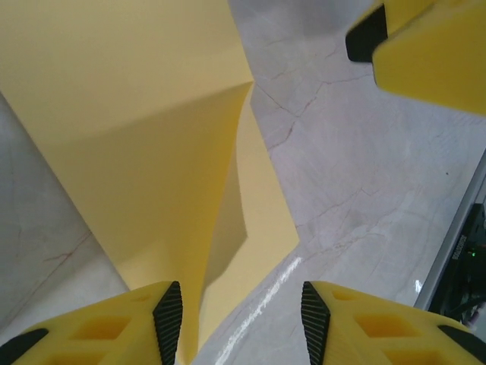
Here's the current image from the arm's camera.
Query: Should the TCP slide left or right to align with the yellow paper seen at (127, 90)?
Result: left
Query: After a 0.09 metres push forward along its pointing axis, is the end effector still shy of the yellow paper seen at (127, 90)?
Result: No
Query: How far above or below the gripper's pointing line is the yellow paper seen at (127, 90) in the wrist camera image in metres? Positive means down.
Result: -0.054
